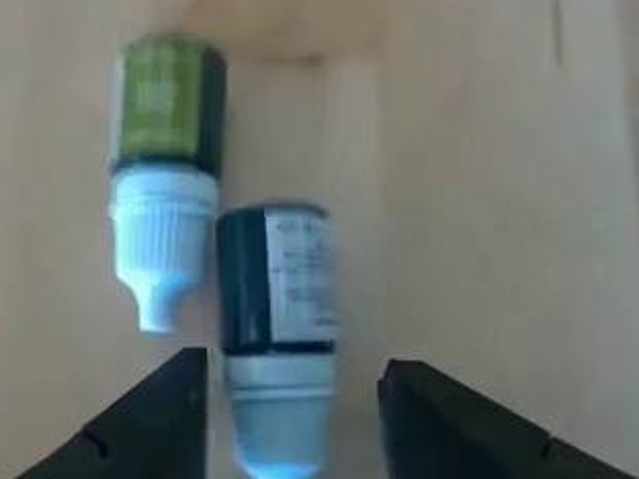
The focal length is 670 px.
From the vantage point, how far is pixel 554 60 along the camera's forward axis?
14.2 cm

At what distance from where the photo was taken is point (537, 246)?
131mm

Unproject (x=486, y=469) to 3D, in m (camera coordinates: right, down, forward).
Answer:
(0.018, 0.025, 0.072)

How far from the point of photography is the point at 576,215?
13.3 centimetres

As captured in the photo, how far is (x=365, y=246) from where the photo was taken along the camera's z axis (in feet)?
0.42

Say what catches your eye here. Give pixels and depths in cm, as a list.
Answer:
- dark blue bottle (273, 310): 10.7 cm
- green-labelled bottle (162, 125): 11.4 cm

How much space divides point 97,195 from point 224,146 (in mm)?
26

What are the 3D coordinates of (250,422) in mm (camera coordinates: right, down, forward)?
(-11, 30, 106)

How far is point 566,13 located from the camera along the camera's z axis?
0.14m

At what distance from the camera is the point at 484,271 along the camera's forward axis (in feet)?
0.42

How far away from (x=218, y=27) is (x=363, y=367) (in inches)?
2.89

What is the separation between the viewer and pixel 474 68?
13.9 cm

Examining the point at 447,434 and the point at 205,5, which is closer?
the point at 447,434

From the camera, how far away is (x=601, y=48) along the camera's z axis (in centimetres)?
14.3

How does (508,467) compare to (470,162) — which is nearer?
(508,467)

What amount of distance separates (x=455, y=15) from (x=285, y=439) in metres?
0.09

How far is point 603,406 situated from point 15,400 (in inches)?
4.18

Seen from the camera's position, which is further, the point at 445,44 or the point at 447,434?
the point at 445,44
